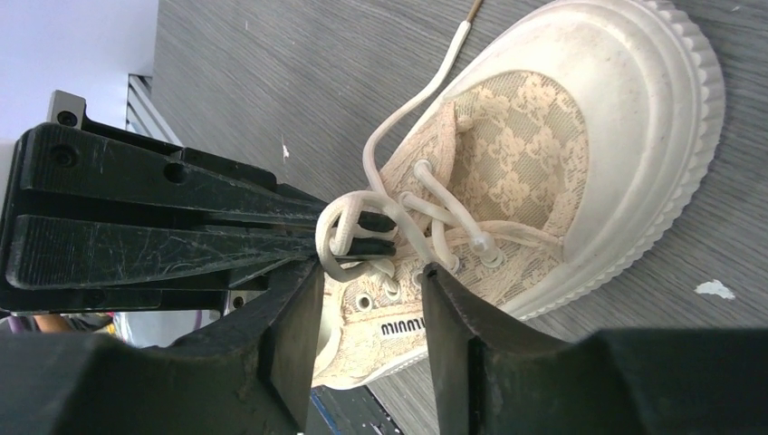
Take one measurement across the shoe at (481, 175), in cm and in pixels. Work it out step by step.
Actual size ≈ 13.5 cm
Endpoints: (317, 241), (722, 79)
Size in pixels = sqrt((722 - 317)^2 + (241 - 79)^2) = 436 px
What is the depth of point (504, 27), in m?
0.18
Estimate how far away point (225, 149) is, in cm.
39.5
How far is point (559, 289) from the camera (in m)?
0.14
